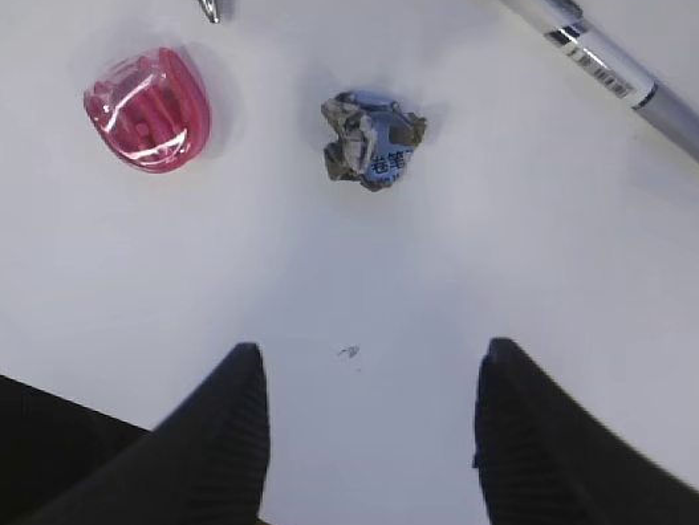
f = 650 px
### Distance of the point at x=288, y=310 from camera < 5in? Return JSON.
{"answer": false}

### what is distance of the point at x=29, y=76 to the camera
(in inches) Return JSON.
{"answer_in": 9.7}

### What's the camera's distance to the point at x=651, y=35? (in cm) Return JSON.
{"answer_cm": 22.3}

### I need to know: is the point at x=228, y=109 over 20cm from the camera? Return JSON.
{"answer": true}

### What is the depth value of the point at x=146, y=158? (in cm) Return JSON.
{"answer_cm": 23.5}

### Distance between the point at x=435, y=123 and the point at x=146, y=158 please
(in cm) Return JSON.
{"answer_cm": 10.6}

